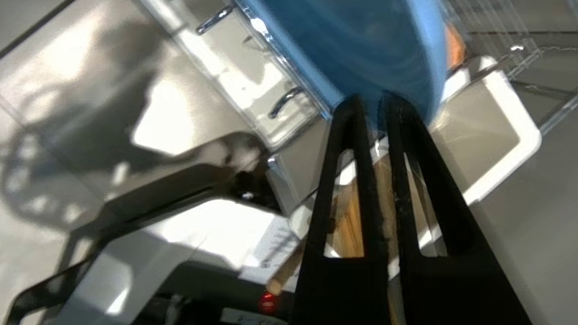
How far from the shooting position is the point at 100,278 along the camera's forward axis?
0.64 m

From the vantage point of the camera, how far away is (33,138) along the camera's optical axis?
0.83 metres

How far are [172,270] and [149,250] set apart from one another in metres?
0.04

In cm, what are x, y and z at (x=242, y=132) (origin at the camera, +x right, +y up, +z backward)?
(-8.4, 5.6, -89.3)

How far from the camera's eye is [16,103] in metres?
0.82

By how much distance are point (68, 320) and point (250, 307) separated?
0.737 ft

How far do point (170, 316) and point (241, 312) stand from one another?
101mm

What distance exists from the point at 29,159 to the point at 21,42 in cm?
19.1

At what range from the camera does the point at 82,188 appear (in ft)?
2.85

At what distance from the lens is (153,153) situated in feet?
2.88

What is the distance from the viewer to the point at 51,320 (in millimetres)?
655

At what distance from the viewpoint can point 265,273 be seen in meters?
0.67

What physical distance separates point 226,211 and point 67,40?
42.2 cm

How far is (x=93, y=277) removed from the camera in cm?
63.9

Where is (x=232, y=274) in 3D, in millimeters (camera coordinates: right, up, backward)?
(-73, -149, -660)

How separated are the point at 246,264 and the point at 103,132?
375 mm

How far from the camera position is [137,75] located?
84.5 cm

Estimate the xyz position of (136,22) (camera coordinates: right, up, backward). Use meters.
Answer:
(-0.254, 0.237, -0.825)
